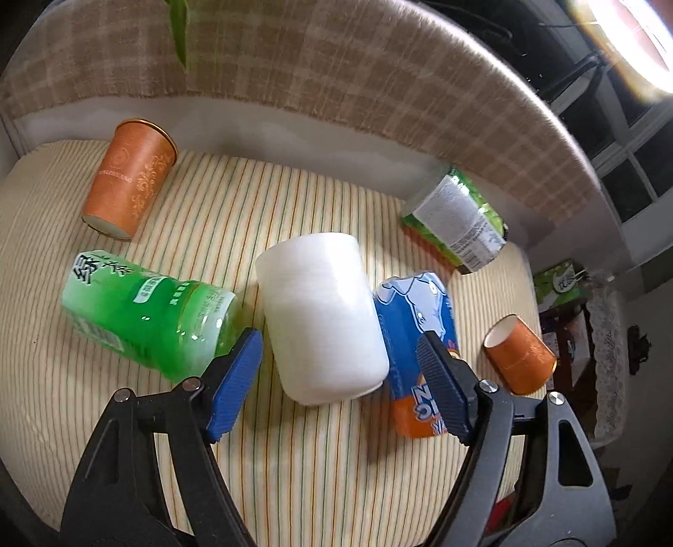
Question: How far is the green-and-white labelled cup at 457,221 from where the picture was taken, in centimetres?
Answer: About 22.3 cm.

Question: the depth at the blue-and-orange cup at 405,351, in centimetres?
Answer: About 17.1 cm.

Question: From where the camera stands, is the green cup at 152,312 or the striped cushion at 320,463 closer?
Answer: The green cup.

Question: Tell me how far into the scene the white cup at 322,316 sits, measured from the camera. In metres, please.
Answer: About 0.136 m.

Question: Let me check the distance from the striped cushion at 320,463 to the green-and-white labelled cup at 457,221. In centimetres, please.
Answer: About 24.1 cm.

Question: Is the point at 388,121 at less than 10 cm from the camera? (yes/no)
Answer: No.

